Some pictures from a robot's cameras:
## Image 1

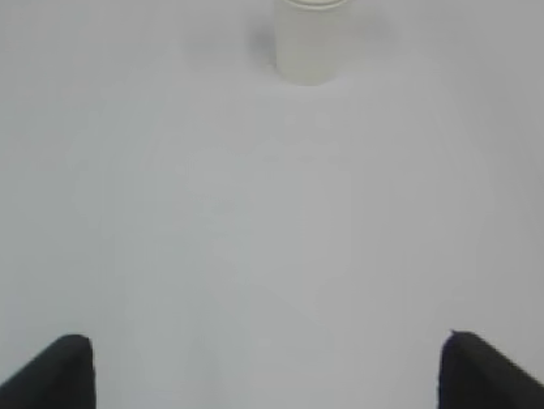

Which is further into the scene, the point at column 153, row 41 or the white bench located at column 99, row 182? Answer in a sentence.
Of the two, the point at column 153, row 41 and the white bench located at column 99, row 182, the farther is the point at column 153, row 41.
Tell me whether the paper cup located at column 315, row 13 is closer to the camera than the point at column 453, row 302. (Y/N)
N.
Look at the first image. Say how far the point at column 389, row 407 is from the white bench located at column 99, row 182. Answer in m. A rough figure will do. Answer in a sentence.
Measured point to point, the point at column 389, row 407 and the white bench located at column 99, row 182 are 0.25 m apart.
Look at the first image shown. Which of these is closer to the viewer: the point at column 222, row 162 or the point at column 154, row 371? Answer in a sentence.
For the point at column 222, row 162 versus the point at column 154, row 371, closer to the camera is the point at column 154, row 371.
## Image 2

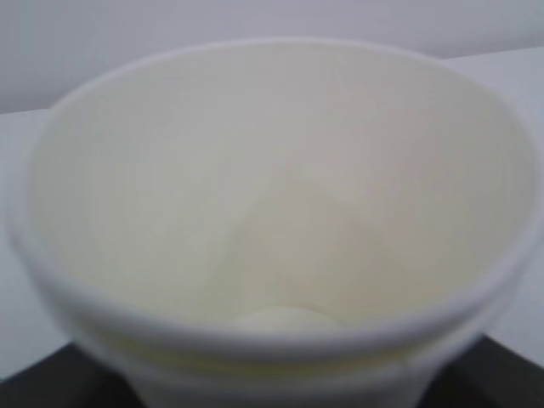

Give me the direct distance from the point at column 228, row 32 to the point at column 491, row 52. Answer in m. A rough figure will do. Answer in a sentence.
The point at column 491, row 52 lies at a distance from the point at column 228, row 32 of about 0.22 m.
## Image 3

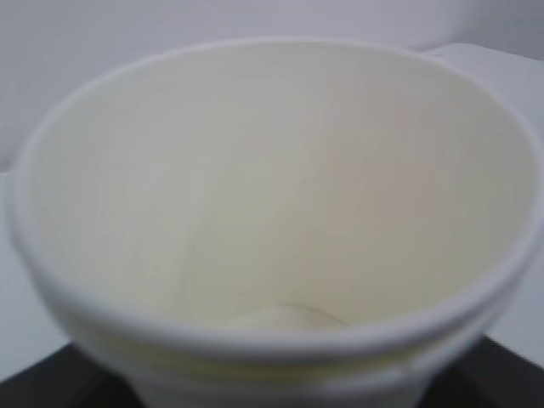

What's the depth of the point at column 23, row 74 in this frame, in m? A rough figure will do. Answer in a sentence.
The distance between the lens and the point at column 23, row 74 is 0.33 m.
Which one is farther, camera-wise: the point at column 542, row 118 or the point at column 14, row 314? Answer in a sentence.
Of the point at column 542, row 118 and the point at column 14, row 314, the more distant from the viewpoint is the point at column 542, row 118.
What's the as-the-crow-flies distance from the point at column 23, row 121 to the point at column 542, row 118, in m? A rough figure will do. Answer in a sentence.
The actual distance between the point at column 23, row 121 and the point at column 542, row 118 is close to 0.48 m.
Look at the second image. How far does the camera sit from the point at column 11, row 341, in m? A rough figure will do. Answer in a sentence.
Relative to the camera, the point at column 11, row 341 sits at a depth of 0.13 m.
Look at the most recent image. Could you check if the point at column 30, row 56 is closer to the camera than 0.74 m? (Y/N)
Y.
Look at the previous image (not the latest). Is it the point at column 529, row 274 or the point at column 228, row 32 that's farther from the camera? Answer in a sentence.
Of the point at column 529, row 274 and the point at column 228, row 32, the more remote from the camera is the point at column 228, row 32.
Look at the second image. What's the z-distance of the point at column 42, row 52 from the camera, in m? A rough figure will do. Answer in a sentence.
Seen from the camera, the point at column 42, row 52 lies at a depth of 0.27 m.
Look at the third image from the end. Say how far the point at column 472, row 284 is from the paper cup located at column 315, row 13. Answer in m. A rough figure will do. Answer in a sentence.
Going straight from the point at column 472, row 284 to the paper cup located at column 315, row 13 covers 0.22 m.
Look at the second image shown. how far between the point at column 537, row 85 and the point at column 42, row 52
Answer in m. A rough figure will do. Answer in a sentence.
The direct distance between the point at column 537, row 85 and the point at column 42, row 52 works out to 0.31 m.
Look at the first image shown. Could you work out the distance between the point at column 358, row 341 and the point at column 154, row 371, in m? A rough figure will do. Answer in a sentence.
The distance separating the point at column 358, row 341 and the point at column 154, row 371 is roughly 0.12 m.
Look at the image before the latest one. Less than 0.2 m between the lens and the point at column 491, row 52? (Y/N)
N.
